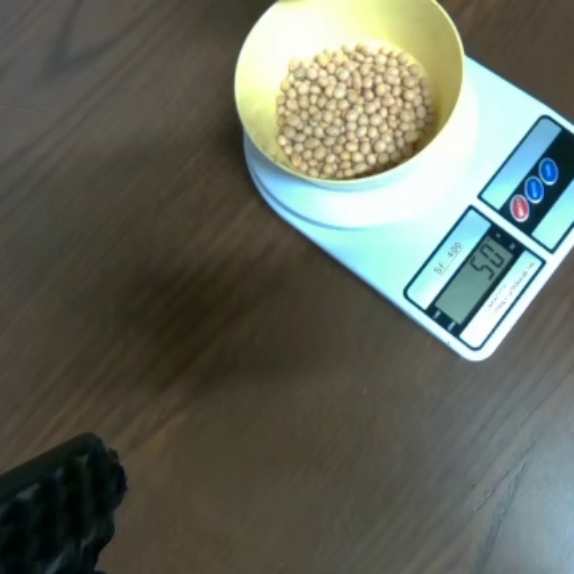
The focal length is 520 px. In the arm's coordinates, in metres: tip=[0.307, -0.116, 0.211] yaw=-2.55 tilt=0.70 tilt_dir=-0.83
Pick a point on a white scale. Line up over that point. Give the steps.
White scale: pixel (455, 238)
Where the gripper would land: (409, 431)
Gap right in the picture ~ 0.030 m
Gap up in the picture ~ 0.110 m
Picture right, in the arm's axes = (cos(yaw), sin(yaw)) = (cos(-2.55), sin(-2.55)) = (-0.830, -0.558)
Picture up, in the arm's axes = (-sin(yaw), cos(yaw)) = (0.558, -0.830)
Move = gap right * picture right + gap up * picture up = 0.030 * (-0.830, -0.558) + 0.110 * (0.558, -0.830) = (0.036, -0.108) m
Goal = tip + move = (0.307, -0.116) + (0.036, -0.108) = (0.343, -0.224) m
Distance to move = sqrt(0.036**2 + (-0.108)**2) = 0.114 m
Lined up before moving (within 0.02 m)? 0.114 >= 0.02, so no
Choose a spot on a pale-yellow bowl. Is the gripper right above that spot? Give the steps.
Pale-yellow bowl: pixel (303, 26)
Where the gripper would land: (409, 431)
Gap right in the picture ~ -0.053 m
Gap up in the picture ~ 0.222 m
Picture right, in the arm's axes = (cos(yaw), sin(yaw)) = (cos(-2.55), sin(-2.55)) = (-0.830, -0.558)
Picture up, in the arm's axes = (-sin(yaw), cos(yaw)) = (0.558, -0.830)
Move = gap right * picture right + gap up * picture up = -0.053 * (-0.830, -0.558) + 0.222 * (0.558, -0.830) = (0.168, -0.155) m
Goal = tip + move = (0.307, -0.116) + (0.168, -0.155) = (0.475, -0.271) m
Distance to move = sqrt(0.168**2 + (-0.155)**2) = 0.229 m
Lined up (within 0.02 m)? 0.229 >= 0.02, so no
